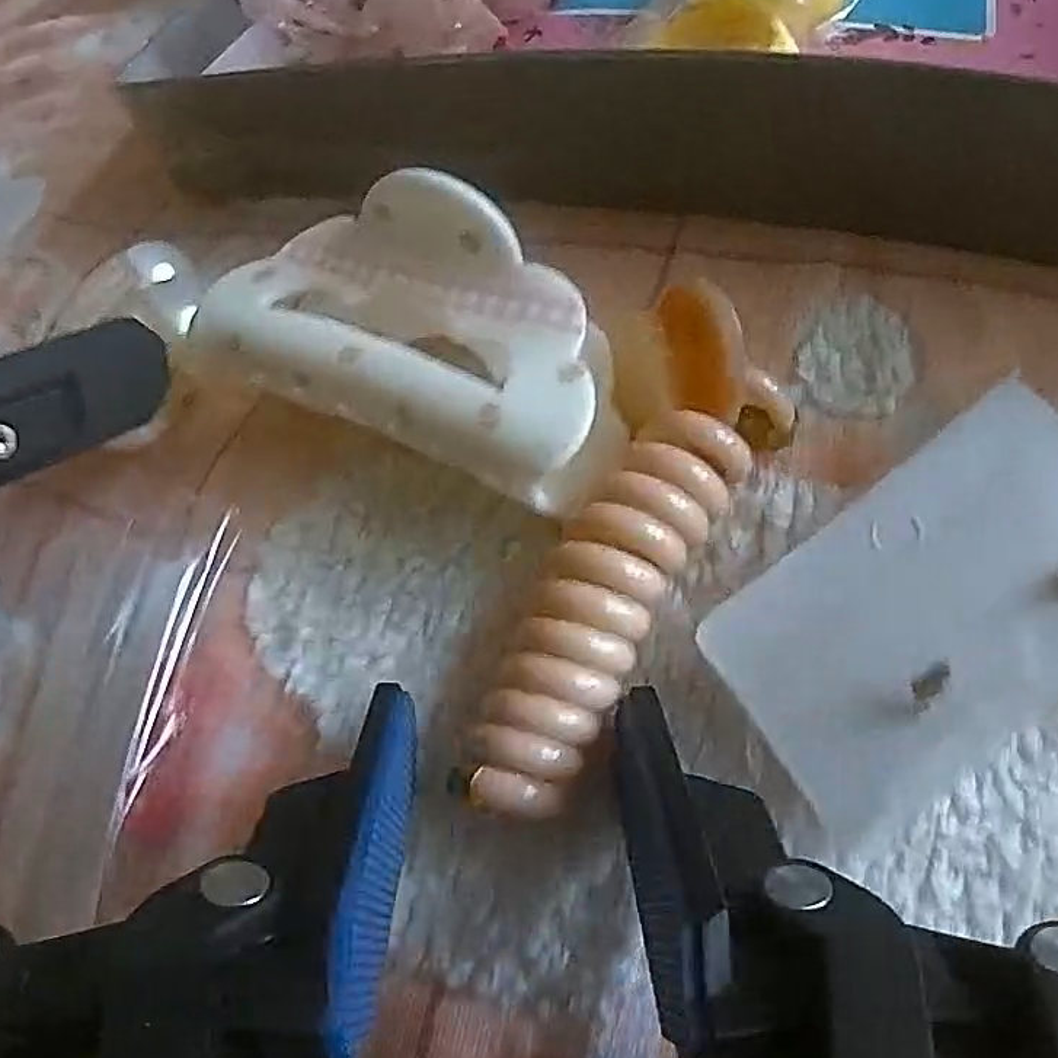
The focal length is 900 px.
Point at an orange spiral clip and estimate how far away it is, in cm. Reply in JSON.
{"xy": [613, 559], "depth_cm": 11.7}
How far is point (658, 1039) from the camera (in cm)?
9.8
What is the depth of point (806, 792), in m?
0.109
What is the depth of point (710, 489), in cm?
11.9
